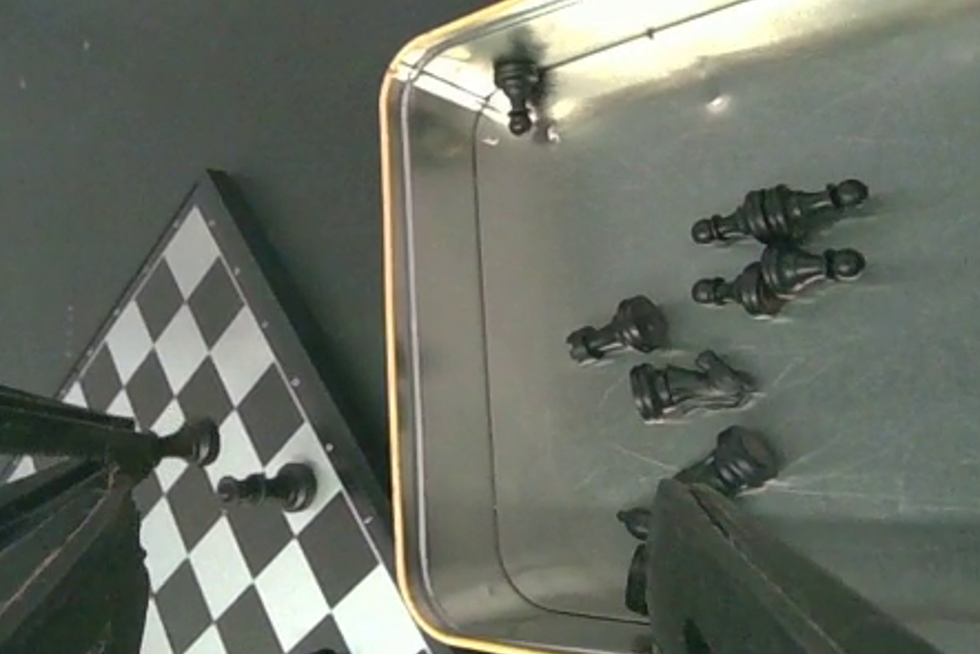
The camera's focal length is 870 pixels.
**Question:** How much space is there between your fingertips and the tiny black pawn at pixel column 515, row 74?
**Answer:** About 22.6 cm

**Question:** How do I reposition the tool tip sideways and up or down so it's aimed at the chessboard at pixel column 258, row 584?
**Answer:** 5.1 cm to the left, 20.8 cm down

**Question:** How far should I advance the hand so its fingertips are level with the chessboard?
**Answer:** About 17.9 cm

